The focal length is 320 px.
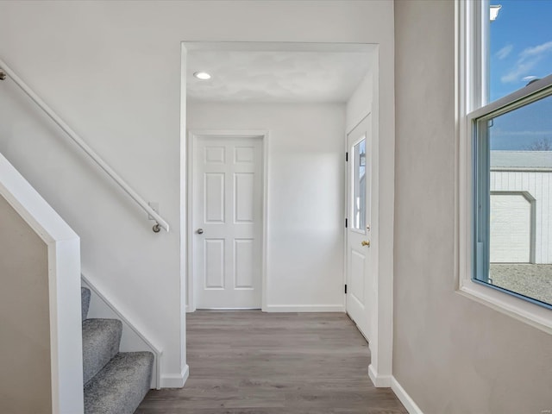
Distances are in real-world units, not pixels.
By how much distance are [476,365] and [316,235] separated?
7.61 ft

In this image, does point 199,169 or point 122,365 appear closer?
point 122,365

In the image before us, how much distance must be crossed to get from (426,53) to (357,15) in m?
0.62

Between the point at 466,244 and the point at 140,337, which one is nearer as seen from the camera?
the point at 466,244

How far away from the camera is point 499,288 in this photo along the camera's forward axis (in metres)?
1.19

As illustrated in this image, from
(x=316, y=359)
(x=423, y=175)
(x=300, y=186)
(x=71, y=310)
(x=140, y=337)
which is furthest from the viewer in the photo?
(x=300, y=186)

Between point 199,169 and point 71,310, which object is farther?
point 199,169

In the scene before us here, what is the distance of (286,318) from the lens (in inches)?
129

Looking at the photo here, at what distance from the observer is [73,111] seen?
2014mm

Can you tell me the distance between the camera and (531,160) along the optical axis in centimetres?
106

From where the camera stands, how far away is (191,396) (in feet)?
6.37

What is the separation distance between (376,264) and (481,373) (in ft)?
2.97

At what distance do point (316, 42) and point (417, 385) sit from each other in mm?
2082

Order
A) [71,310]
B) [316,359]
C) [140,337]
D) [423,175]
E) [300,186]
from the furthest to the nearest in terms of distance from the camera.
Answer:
[300,186], [316,359], [140,337], [423,175], [71,310]

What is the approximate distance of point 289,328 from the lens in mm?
3023

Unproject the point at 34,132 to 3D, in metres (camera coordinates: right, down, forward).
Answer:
(-1.50, -0.46, 1.99)

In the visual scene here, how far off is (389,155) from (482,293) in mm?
1034

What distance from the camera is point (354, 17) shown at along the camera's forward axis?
203cm

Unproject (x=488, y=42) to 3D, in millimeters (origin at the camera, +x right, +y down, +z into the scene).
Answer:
(851, -658, 1286)

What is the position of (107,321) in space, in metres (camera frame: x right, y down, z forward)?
(-1.03, 0.70, 1.96)

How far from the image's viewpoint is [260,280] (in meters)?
3.62

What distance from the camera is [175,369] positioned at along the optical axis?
6.70ft

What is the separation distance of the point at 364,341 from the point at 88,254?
2241 mm
